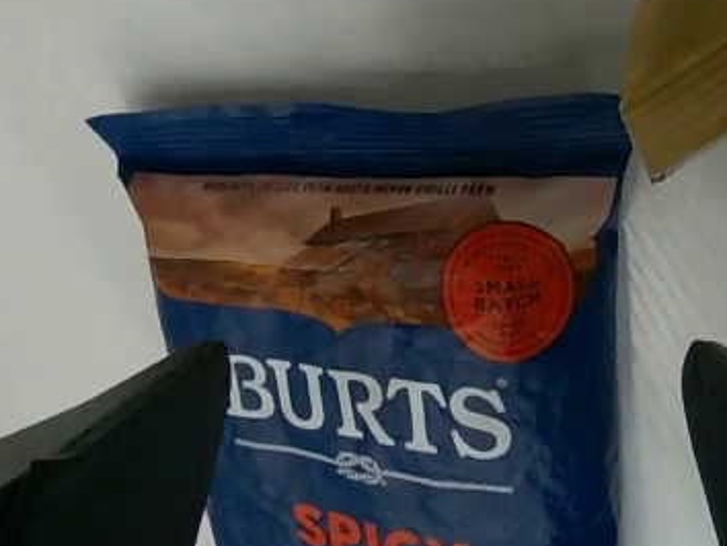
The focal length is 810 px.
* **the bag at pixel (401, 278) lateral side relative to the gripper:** left
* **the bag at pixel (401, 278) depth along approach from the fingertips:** 1.1 inches
